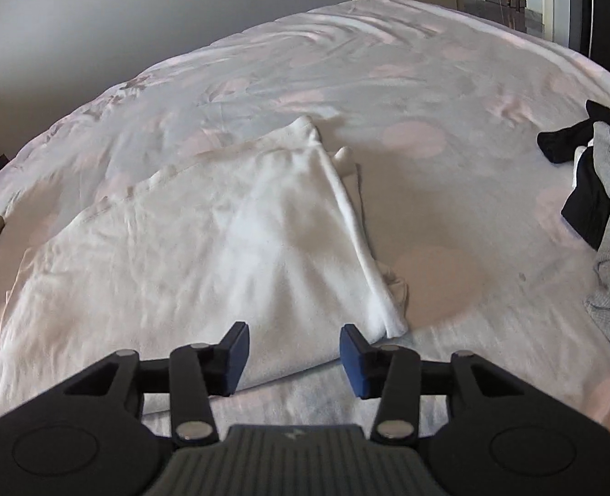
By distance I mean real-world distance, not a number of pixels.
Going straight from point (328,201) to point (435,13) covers 73.8 cm.
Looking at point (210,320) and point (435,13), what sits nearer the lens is point (210,320).
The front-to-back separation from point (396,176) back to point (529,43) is 14.9 cm.
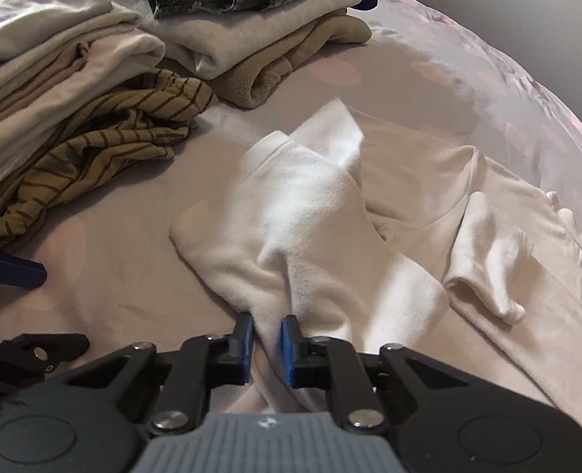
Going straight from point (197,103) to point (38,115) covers 11.0 cm.
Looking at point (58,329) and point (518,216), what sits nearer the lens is point (58,329).
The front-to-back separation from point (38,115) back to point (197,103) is 7.0 cm.
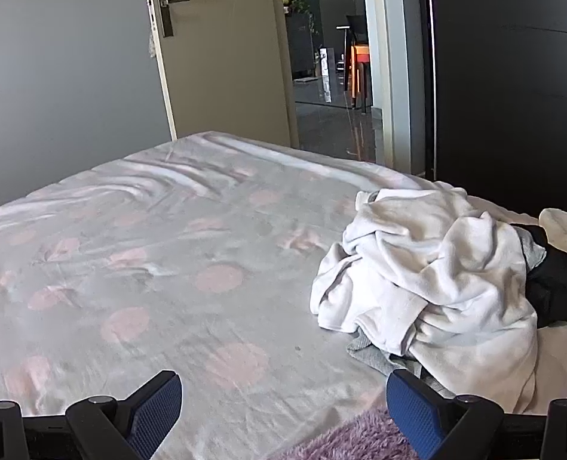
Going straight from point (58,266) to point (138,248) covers 15.7 cm.
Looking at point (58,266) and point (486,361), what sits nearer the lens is point (486,361).
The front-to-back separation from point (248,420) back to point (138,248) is 34.8 cm.
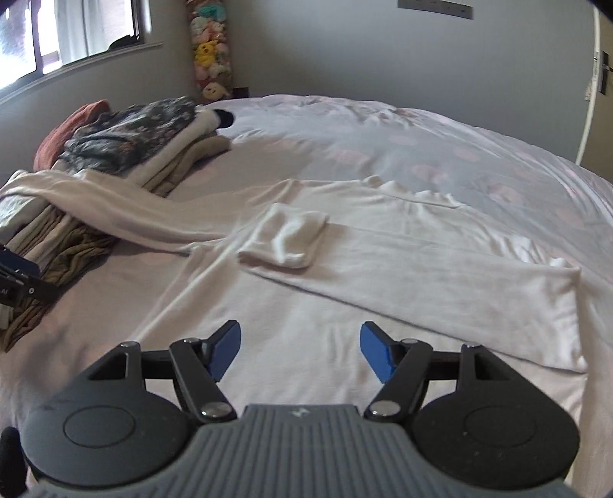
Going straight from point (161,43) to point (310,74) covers 106.3 cm.
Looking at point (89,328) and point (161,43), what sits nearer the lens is point (89,328).
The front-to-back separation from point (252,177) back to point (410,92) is 93.8 cm.
